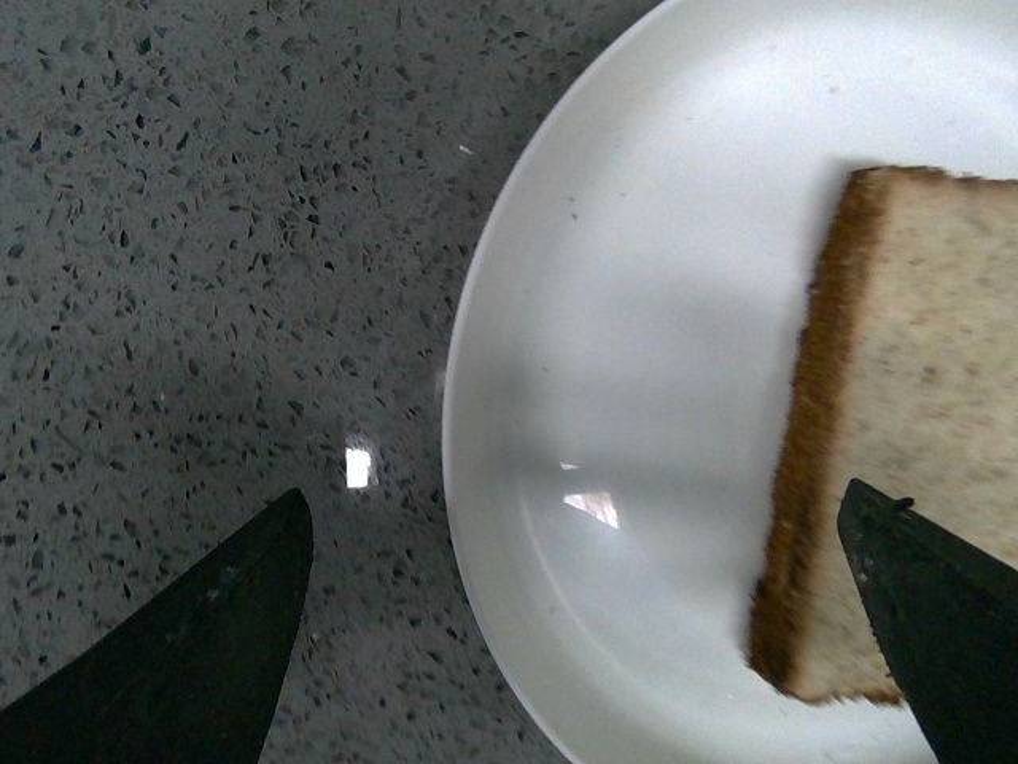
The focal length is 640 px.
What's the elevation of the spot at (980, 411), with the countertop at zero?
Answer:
20 millimetres
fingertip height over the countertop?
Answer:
28 millimetres
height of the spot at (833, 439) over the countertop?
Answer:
15 millimetres
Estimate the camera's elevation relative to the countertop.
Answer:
126 millimetres
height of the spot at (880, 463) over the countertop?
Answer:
17 millimetres
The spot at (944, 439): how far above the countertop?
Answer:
19 millimetres
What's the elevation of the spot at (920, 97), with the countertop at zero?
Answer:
0 millimetres
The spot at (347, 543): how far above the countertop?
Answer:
0 millimetres
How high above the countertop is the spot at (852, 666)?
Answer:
17 millimetres
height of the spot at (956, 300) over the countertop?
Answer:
18 millimetres
